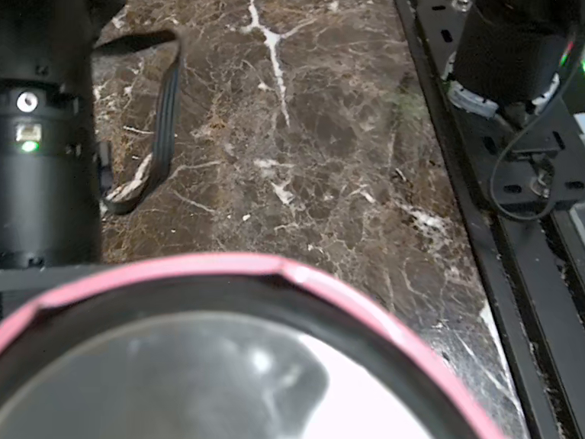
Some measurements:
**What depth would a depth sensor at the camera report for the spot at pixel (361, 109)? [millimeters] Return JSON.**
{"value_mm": 402}

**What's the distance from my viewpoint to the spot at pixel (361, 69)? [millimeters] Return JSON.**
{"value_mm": 429}

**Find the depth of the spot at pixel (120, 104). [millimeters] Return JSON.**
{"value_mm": 404}

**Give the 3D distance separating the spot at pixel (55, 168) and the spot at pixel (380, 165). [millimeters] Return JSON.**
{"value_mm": 254}

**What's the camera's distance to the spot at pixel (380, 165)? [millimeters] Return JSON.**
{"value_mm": 371}

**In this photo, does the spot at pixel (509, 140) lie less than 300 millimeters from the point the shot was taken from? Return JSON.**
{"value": false}

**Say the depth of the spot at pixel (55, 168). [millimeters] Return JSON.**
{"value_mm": 156}

